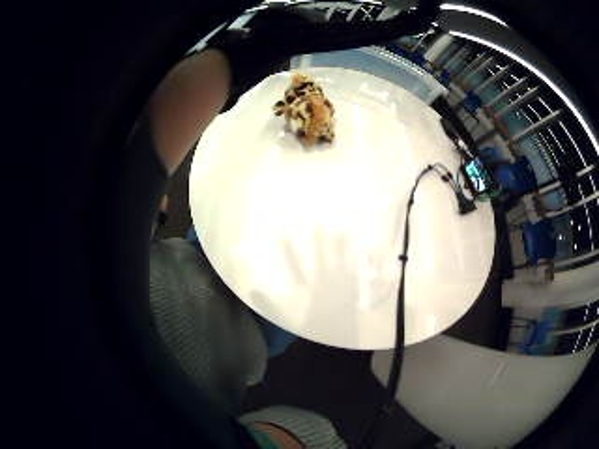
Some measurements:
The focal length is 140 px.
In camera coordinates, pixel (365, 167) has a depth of 255 mm.
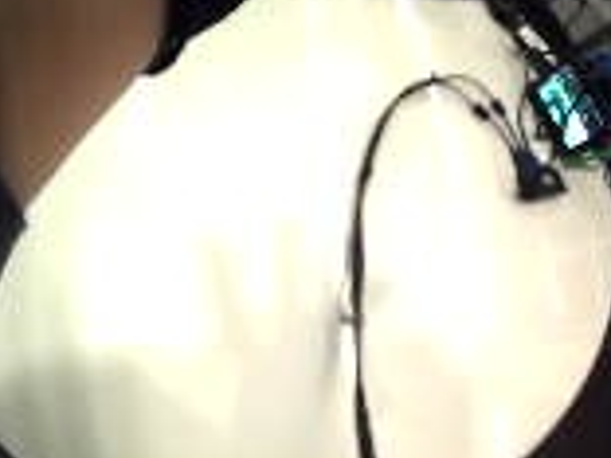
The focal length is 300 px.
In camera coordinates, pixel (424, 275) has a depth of 230 mm.
